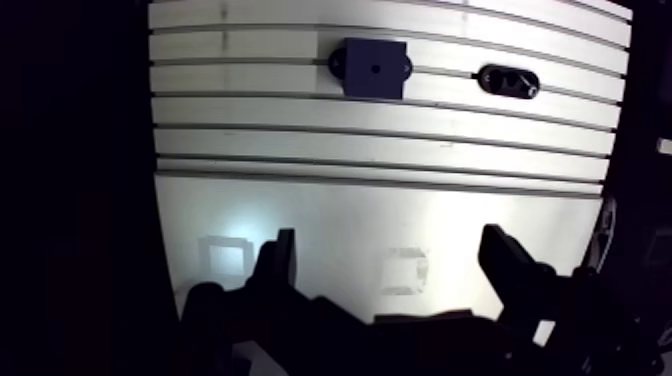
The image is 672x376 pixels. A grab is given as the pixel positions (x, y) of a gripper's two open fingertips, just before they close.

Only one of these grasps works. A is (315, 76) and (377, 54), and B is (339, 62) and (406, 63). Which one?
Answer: B

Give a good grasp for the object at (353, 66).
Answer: [[361, 99], [377, 35]]

